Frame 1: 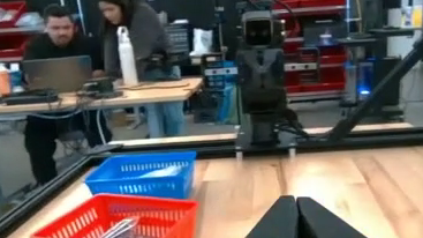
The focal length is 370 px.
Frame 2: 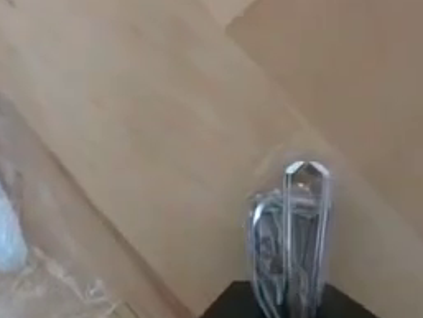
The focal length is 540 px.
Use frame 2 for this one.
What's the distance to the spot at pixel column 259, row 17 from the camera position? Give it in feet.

0.4 ft

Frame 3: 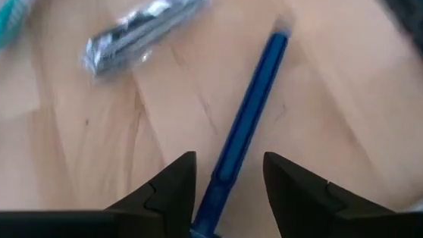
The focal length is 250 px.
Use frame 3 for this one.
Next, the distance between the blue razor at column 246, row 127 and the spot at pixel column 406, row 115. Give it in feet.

0.3 ft

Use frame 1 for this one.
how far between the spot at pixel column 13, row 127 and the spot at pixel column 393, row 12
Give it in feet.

14.6 ft

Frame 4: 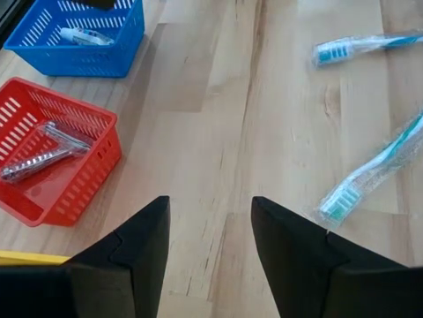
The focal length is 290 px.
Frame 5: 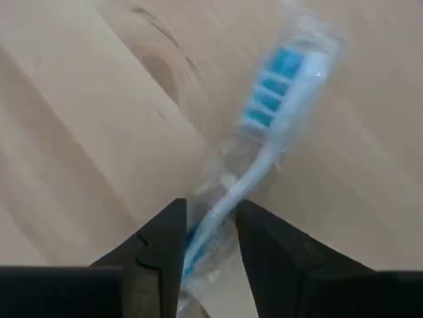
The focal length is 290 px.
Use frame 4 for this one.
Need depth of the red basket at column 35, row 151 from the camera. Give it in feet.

1.0 ft

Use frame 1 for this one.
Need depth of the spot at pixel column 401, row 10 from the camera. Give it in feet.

11.7 ft

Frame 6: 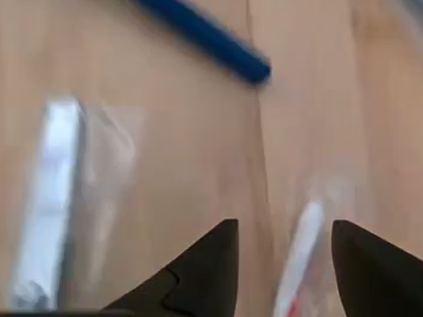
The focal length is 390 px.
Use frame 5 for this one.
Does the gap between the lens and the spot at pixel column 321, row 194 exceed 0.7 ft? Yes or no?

No

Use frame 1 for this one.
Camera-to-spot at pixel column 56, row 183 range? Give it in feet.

2.2 ft

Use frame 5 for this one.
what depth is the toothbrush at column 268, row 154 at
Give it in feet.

0.3 ft

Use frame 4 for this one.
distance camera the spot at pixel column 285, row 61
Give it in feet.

1.1 ft

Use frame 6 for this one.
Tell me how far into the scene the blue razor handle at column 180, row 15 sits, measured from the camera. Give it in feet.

0.5 ft

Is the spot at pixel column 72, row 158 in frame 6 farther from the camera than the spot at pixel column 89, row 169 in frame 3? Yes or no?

Yes

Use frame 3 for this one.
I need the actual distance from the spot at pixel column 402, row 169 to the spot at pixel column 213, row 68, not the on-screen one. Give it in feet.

0.3 ft

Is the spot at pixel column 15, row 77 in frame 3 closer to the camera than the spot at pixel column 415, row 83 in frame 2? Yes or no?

No

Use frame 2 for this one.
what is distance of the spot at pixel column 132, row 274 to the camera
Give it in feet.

0.4 ft

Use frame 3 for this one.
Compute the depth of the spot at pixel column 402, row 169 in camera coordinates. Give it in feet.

0.4 ft

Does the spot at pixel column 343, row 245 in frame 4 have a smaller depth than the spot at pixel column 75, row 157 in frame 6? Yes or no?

Yes

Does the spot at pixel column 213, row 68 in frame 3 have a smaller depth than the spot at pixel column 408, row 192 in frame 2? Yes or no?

No

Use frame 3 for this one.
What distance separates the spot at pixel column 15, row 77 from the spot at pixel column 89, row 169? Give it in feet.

0.2 ft

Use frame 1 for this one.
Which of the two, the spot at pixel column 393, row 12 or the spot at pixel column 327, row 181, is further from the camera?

The spot at pixel column 393, row 12

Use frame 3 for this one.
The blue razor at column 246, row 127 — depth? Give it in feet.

0.4 ft

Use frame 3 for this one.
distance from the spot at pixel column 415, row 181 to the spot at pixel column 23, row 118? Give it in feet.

0.6 ft

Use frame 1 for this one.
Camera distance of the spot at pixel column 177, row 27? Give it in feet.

13.6 ft

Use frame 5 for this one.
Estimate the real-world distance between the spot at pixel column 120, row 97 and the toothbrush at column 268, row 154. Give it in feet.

0.2 ft

